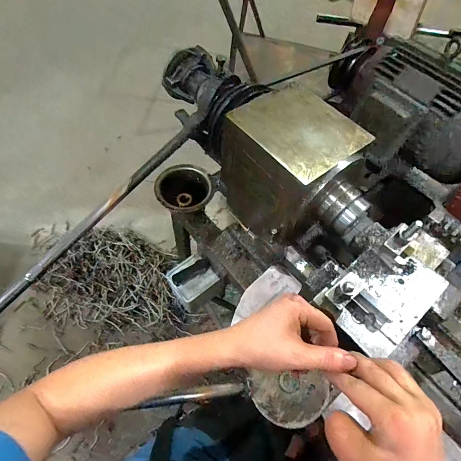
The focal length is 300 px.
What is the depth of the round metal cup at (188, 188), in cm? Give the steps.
Opposite edges: (153, 188), (215, 188)
Actual span: about 14.2 cm
Span in the image = 215 - 153 = 62 px
Depth = focal length * actual span / span in the image = 300 * 14.2 / 62 = 68.7 cm
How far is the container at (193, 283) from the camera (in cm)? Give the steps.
Opposite edges: (180, 262), (208, 301)
Actual span: about 10.8 cm
Span in the image = sqrt((208 - 180)^2 + (301 - 262)^2) = 48 px
Depth = focal length * actual span / span in the image = 300 * 10.8 / 48 = 67.5 cm
